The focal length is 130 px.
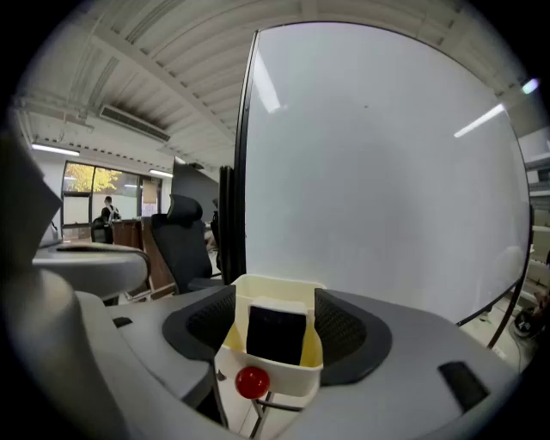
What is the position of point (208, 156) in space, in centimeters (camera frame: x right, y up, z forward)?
(-203.9, 190.5, 344.5)

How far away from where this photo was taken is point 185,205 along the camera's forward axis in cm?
74.2

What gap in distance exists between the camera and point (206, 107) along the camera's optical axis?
173.4 cm

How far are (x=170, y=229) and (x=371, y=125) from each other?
90.5 centimetres

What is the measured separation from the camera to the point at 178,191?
119.8 centimetres

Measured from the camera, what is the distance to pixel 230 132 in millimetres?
2512

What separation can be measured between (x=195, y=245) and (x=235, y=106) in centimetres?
242.3

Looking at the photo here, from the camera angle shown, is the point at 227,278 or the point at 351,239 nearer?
the point at 351,239

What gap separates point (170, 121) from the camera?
1820 mm

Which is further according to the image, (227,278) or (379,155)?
(227,278)

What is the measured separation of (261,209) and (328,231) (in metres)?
0.092

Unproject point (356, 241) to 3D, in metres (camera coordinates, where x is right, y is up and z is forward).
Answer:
(0.101, -0.028, 0.147)

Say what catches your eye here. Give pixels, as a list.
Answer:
- red round magnet (252, 381)
- black eraser (276, 334)
- box (273, 371)

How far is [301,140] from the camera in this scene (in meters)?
0.159

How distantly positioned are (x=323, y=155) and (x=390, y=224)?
0.410 feet

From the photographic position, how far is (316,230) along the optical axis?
16.0 centimetres

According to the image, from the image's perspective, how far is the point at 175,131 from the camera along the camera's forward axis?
2161mm
